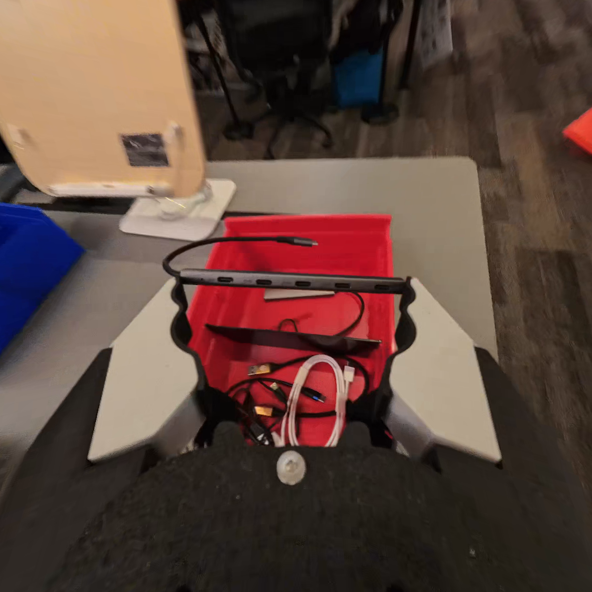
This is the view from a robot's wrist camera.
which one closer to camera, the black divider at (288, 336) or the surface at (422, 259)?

The black divider at (288, 336)

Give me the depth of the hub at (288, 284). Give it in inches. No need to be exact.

5 in

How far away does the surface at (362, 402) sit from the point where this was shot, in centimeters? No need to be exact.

28 cm

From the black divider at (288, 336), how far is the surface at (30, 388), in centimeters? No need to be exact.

42 cm

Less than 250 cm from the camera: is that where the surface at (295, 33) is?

Yes

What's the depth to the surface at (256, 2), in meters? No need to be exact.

1.12 m

